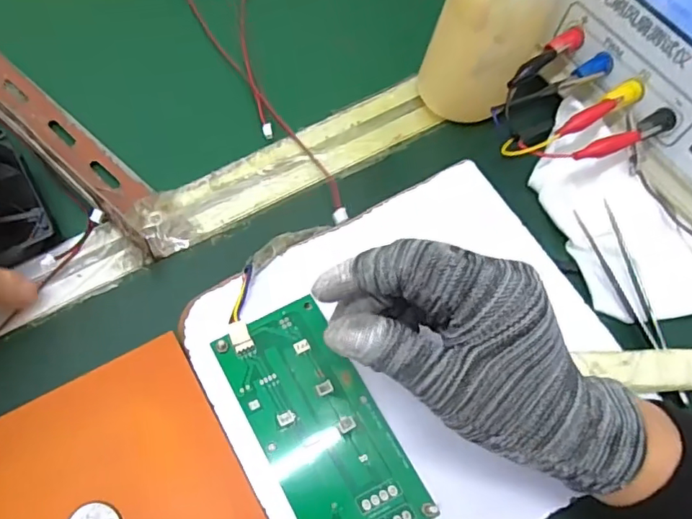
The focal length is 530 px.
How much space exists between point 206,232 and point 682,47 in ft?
0.91

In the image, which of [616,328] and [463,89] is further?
[463,89]

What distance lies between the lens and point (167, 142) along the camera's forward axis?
20.59 inches

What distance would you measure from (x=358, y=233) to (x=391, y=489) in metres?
0.15

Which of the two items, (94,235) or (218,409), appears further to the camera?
(94,235)

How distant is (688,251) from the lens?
348 millimetres

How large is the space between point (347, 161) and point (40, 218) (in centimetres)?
20.4

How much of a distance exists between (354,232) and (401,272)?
4.46 inches

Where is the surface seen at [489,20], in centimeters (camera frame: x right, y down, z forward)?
(7.6, -13.1, 34.1)

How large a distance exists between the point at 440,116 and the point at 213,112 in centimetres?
25.1

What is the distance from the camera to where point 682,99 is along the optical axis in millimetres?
345

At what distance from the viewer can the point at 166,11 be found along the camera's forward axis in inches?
19.66

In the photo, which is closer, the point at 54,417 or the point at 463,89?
the point at 54,417

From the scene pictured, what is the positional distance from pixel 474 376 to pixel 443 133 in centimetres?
21.3

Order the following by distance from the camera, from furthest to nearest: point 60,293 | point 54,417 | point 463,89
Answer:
1. point 463,89
2. point 60,293
3. point 54,417

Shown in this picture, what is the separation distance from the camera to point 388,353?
23.2 cm

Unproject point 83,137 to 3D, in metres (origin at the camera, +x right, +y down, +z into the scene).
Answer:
(-0.190, -0.088, 0.370)

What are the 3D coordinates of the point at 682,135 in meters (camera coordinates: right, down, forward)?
(0.185, -0.065, 0.353)

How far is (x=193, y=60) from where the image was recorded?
20.57 inches

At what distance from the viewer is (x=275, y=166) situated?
1.220 feet

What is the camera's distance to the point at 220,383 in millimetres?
278

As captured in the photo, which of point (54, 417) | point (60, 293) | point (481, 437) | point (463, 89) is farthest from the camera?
point (463, 89)

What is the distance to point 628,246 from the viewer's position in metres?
0.35
